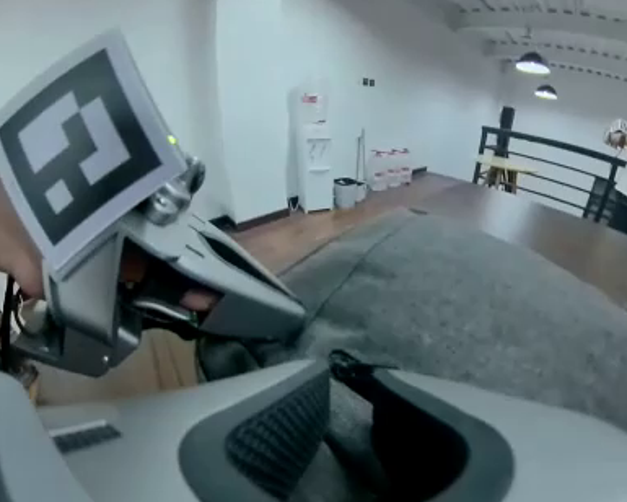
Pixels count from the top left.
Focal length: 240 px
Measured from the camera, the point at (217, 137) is 1.9 meters away.
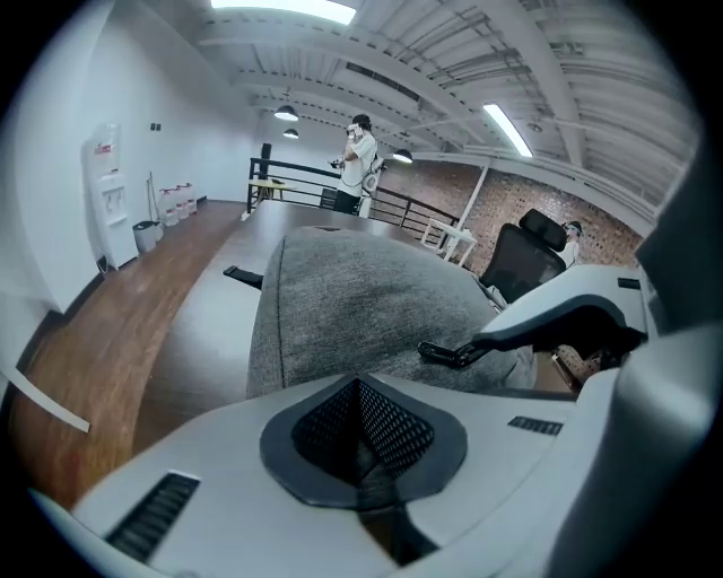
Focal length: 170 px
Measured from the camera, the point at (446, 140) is 3.3 meters away.
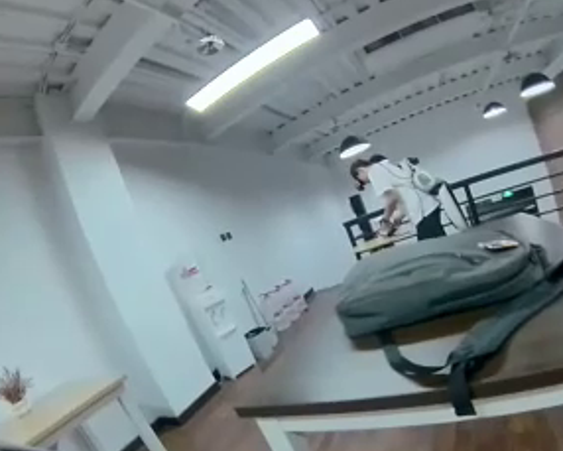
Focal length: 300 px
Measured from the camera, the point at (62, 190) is 2.1 meters away.
